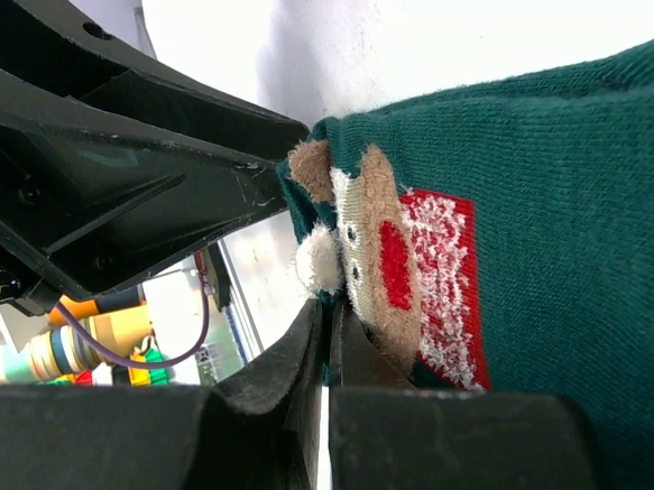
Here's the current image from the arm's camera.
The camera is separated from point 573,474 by 2.9 cm.
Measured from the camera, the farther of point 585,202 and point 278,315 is point 278,315.
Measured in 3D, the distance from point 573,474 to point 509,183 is 4.5 cm.
